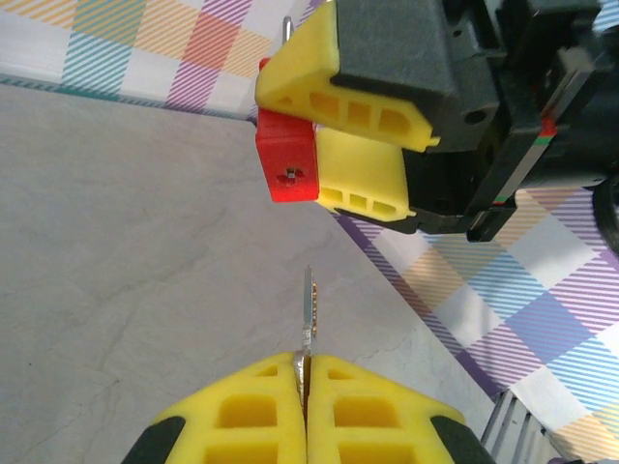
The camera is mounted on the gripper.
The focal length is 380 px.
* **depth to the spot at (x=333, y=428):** 6.1 centimeters.
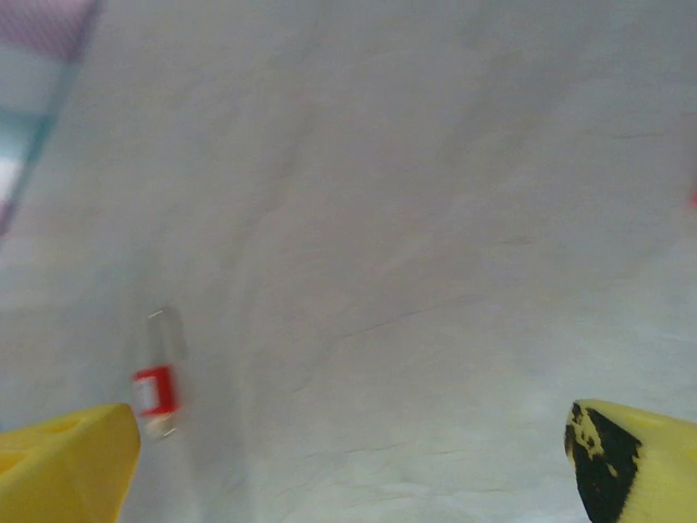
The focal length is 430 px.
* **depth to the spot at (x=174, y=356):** 42.4 centimeters.
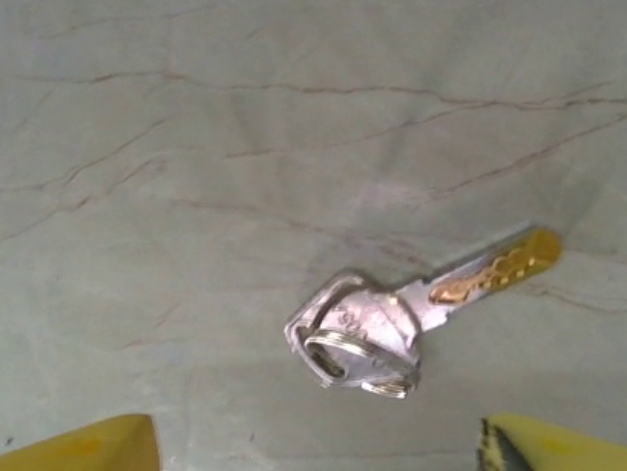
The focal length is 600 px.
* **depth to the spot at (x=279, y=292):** 11.6 centimeters.
